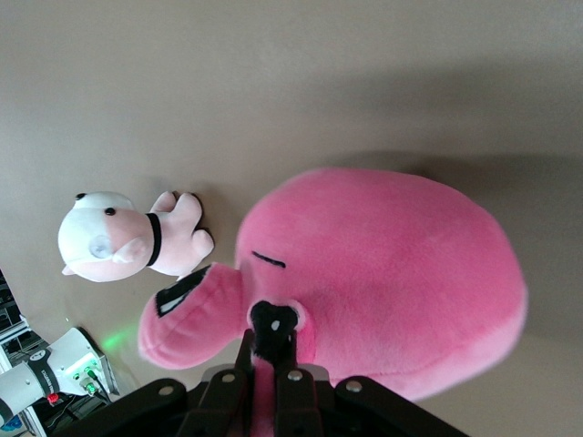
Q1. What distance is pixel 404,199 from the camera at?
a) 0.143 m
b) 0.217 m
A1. b

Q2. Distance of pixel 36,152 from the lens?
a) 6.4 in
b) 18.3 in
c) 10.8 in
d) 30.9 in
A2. d

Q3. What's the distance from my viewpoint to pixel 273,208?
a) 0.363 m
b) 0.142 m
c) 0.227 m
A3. c

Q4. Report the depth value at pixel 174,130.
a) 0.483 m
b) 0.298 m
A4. a

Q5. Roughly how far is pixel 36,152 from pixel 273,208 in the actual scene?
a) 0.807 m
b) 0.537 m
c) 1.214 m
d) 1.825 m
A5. a

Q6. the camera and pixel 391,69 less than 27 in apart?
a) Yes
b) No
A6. a

